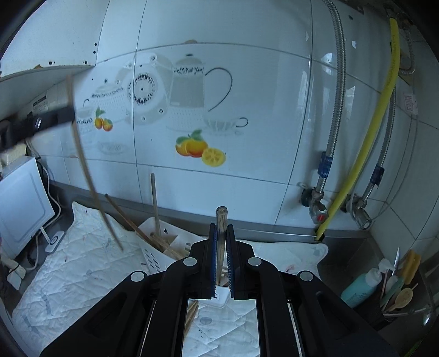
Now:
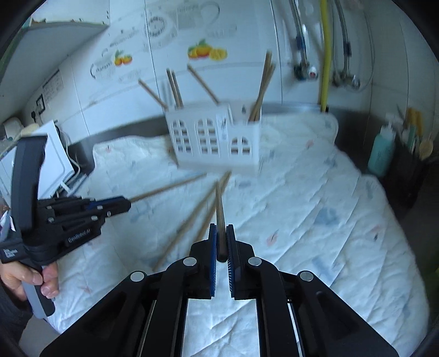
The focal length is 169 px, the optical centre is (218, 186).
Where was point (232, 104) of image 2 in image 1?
hidden
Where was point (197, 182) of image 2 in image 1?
hidden
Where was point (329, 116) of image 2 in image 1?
[321, 245]
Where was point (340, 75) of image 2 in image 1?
[355, 202]
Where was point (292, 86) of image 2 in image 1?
[293, 209]
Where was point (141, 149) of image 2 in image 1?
[117, 229]
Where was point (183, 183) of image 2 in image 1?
hidden
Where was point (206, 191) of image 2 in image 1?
hidden
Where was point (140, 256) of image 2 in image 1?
out of view
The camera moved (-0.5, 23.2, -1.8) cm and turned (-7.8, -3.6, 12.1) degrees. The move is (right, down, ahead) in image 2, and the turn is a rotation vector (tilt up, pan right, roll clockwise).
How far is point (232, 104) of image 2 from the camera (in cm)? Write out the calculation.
Same point in image 1: hidden, so can't triangulate
Depth by eye ~ 31.3 cm
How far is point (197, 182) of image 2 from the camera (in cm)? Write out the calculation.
Same point in image 1: hidden, so can't triangulate
Depth by eye ~ 33.7 cm
